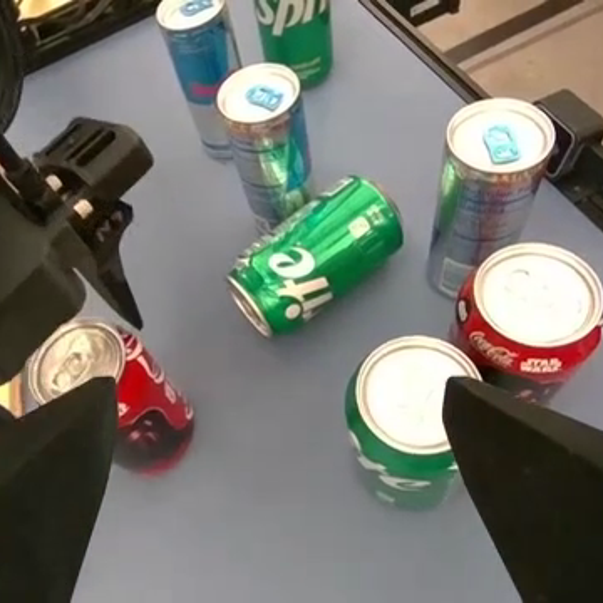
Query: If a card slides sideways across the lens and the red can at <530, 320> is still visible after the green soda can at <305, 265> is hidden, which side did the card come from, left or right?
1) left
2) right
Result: 1)
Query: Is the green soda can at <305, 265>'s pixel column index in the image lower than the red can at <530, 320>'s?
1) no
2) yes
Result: 2)
